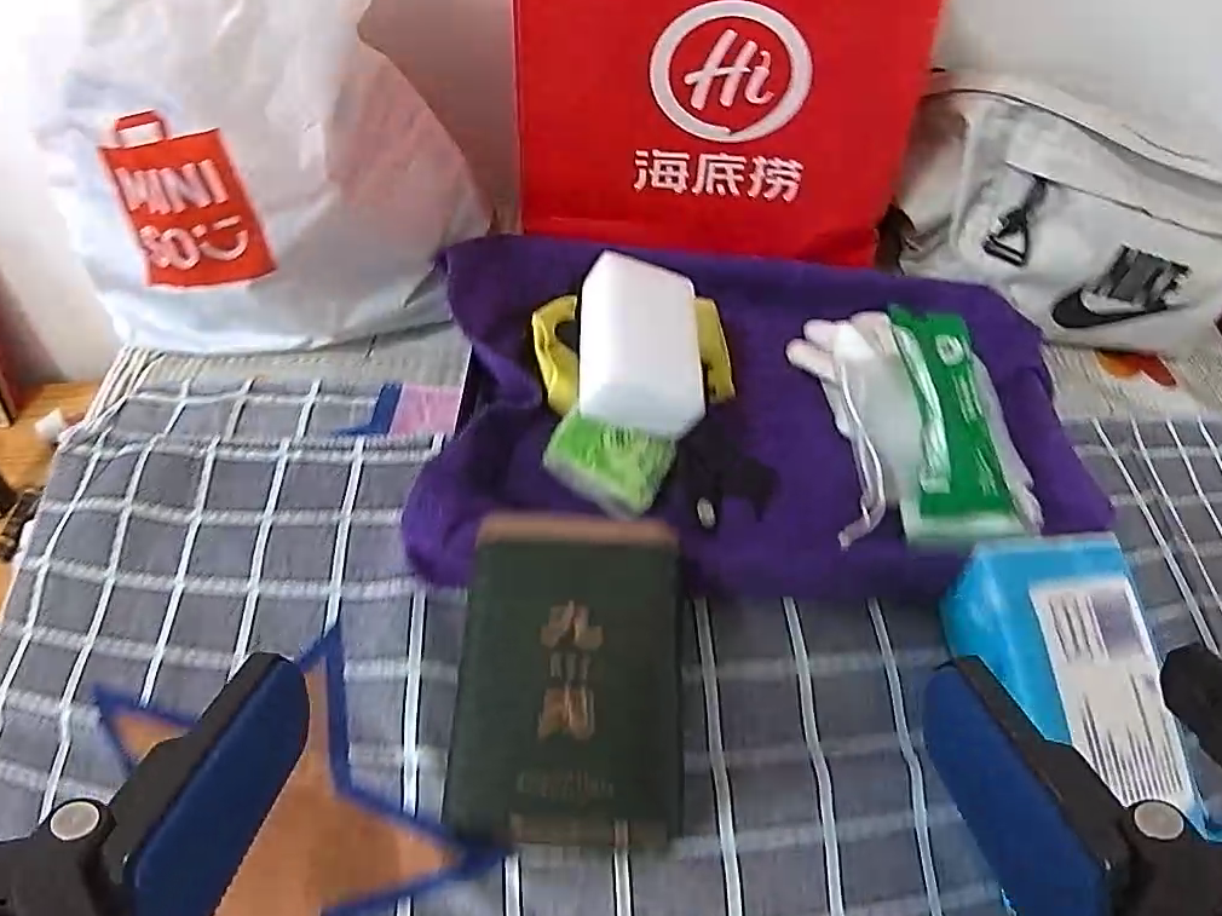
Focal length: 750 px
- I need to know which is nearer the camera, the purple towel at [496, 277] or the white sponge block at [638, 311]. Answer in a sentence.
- Of the purple towel at [496, 277] and the white sponge block at [638, 311], the camera is closer to the white sponge block.
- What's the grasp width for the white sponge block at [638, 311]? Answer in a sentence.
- The estimated width of the white sponge block at [638, 311] is 0.055 metres.
